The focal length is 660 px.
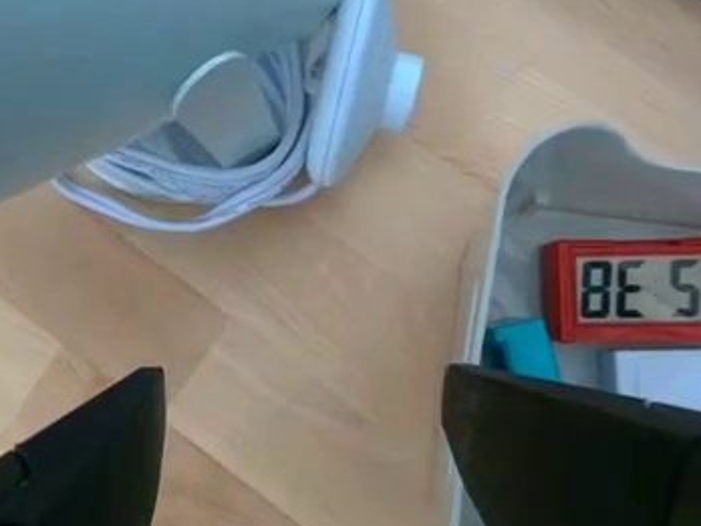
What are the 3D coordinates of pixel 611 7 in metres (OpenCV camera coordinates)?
(0.095, -0.095, 0.263)

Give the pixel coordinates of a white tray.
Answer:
[516, 210]

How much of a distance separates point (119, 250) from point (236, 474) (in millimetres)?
97

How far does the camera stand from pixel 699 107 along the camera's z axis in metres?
0.26

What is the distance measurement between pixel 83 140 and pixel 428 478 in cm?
17.5

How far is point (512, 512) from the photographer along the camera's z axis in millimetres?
88

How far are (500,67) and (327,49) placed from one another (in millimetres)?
95

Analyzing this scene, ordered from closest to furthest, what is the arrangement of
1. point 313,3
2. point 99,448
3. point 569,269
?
point 99,448 < point 313,3 < point 569,269

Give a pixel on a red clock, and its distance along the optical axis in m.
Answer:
[651,289], 0.236 m

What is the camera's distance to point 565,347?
24.4 cm

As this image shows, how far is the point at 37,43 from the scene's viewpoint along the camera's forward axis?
10.1 centimetres

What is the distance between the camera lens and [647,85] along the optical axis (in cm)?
26.0

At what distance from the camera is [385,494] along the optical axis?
241mm

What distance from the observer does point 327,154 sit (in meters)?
0.20

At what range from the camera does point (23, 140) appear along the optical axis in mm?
109

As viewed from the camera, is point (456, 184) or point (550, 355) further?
point (456, 184)

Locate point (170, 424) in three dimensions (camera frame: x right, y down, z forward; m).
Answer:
(-0.069, 0.062, 0.242)

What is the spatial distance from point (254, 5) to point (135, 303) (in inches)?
5.48
